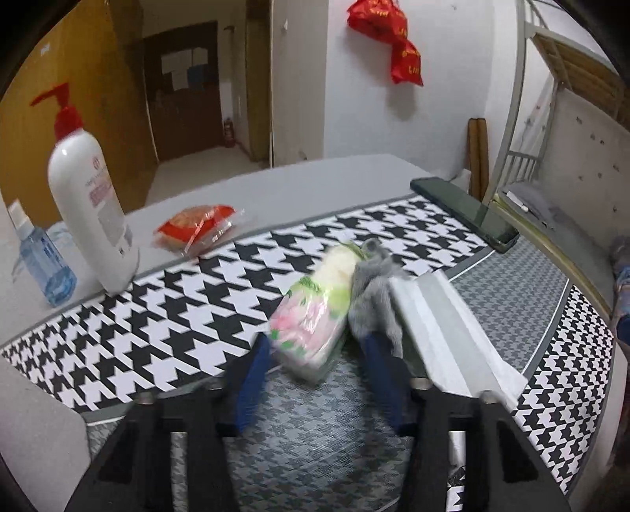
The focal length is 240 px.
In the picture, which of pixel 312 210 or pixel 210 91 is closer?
pixel 312 210

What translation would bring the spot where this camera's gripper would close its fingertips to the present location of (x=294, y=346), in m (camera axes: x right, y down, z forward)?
(-0.011, 0.000, -0.017)

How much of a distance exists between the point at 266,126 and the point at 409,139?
1549mm

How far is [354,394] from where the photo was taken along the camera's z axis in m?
0.13

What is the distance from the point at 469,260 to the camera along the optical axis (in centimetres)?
21.0

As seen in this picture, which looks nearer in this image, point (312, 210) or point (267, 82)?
point (312, 210)

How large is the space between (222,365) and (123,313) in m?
0.11

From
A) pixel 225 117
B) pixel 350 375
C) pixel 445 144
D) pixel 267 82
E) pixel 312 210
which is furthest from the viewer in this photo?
pixel 225 117

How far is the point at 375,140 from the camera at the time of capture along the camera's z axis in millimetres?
1207

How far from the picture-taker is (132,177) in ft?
5.13

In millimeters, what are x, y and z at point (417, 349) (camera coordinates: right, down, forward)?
(50, 37, 108)

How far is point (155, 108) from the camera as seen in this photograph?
2135mm

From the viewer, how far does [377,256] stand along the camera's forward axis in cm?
14.9

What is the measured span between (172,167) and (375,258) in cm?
335.2

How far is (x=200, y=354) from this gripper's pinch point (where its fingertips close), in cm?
7.8

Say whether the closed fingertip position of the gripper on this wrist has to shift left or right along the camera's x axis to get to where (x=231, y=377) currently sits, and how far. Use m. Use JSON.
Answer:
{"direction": "left", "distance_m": 0.031}

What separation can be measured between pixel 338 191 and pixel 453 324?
218 millimetres

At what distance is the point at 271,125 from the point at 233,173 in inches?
31.01

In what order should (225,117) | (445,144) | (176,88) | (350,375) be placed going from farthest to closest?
(225,117)
(176,88)
(445,144)
(350,375)

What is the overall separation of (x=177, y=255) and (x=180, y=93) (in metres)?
3.55

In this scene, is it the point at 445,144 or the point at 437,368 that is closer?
the point at 437,368

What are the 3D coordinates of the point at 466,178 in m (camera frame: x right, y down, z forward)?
(1.214, -0.779, 1.596)

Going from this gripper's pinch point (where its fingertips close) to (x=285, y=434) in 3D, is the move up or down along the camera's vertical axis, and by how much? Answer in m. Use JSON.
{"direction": "down", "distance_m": 0.050}

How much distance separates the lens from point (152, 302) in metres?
0.17

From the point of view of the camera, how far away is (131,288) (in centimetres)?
17.4

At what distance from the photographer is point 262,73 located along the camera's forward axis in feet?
5.66

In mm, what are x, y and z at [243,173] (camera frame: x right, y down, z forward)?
(-736, -1007, 2204)
